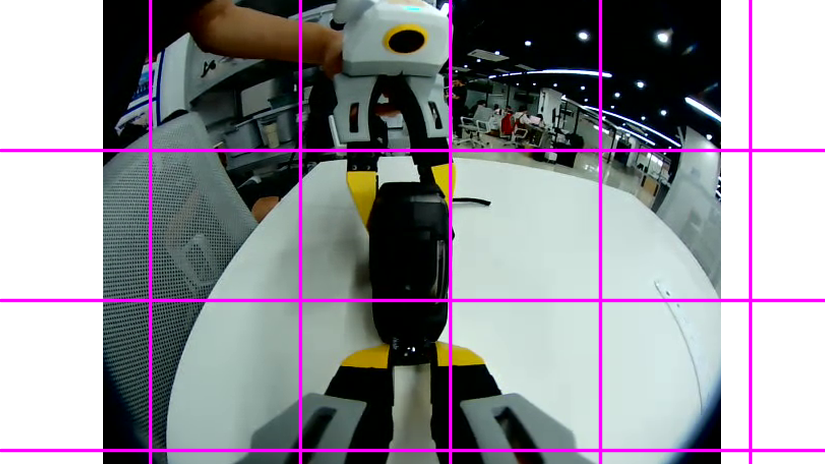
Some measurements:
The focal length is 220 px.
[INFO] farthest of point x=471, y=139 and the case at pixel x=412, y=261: point x=471, y=139
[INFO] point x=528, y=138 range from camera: 158.3 inches
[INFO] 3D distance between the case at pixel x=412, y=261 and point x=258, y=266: 7.1 inches
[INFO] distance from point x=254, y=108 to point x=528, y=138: 196.8 inches
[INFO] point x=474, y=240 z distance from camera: 9.0 inches
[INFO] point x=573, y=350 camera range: 4.5 inches
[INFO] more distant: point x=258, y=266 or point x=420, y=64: point x=258, y=266
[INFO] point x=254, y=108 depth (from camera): 61.6 inches
